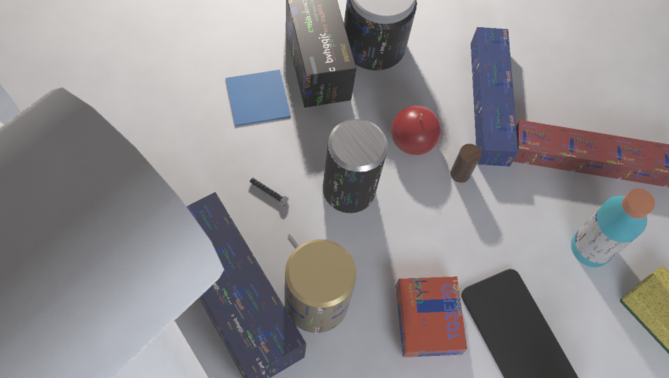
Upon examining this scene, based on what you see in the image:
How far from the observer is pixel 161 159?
92.6cm

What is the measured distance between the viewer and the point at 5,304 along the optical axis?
0.229 metres

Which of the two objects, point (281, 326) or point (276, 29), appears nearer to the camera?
point (281, 326)

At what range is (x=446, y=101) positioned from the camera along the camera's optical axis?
992 millimetres

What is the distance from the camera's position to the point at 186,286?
0.271 metres

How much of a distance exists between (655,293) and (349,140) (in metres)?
0.395

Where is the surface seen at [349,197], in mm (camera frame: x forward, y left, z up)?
(865, -18, -9)

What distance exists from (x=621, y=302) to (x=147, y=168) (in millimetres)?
765

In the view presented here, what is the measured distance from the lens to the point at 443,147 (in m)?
0.961

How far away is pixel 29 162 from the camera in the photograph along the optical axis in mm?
244

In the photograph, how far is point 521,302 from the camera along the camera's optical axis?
87.0 centimetres

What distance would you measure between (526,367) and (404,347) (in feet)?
0.459

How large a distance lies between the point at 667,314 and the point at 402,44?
1.495 ft

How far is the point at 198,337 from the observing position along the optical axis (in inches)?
32.85

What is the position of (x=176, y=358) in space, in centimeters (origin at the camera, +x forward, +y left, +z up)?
(35.8, 7.6, -8.2)

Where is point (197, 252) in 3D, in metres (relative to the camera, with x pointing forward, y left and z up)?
(0.264, 0.048, -0.022)

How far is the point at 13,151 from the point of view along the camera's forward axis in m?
0.249

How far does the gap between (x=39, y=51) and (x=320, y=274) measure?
0.513m

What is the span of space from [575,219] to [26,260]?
80.2 centimetres
